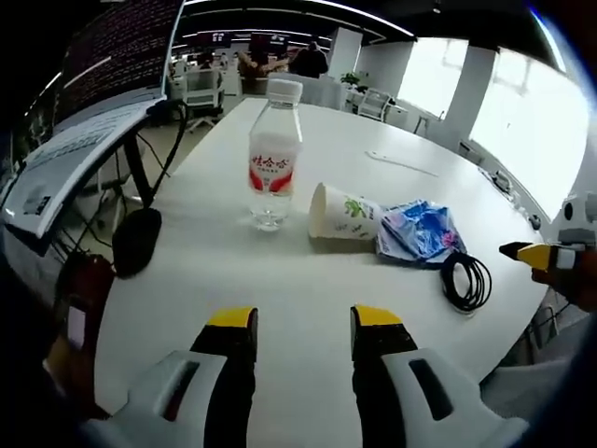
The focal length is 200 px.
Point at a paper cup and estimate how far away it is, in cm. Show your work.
Pixel: (339, 215)
Endpoints: (336, 237), (352, 195)
Size in pixels = √((352 − 336)² + (237 − 195)²) = 45 px
Physical size ≈ 5.3 cm
Depth = focal length × physical size ÷ size in pixels = 200 × 5.3 ÷ 45 = 23.6 cm
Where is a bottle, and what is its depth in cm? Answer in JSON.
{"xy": [276, 135], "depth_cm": 16.5}
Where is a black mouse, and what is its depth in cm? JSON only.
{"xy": [135, 235], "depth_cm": 17.5}
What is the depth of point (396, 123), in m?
2.98
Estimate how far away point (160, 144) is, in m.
1.83
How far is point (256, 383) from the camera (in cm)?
12.3
